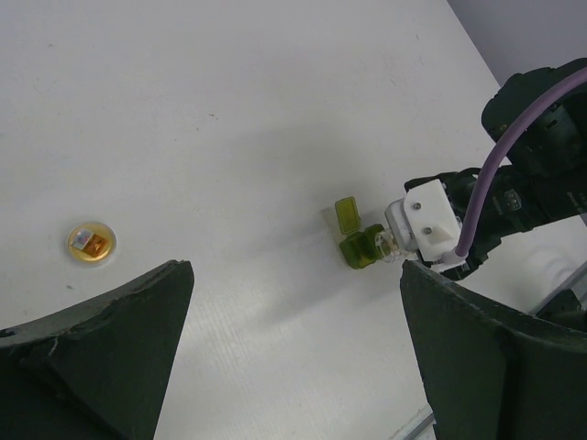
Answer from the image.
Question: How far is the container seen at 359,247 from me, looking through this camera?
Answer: 41.8 cm.

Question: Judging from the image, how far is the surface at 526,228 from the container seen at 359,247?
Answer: 17.0 cm.

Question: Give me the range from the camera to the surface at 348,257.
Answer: 42.2 cm.

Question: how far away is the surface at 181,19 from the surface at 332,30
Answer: 23.7 cm.

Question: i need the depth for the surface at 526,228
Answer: 30.0 cm.

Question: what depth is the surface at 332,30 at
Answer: 56.3 cm.

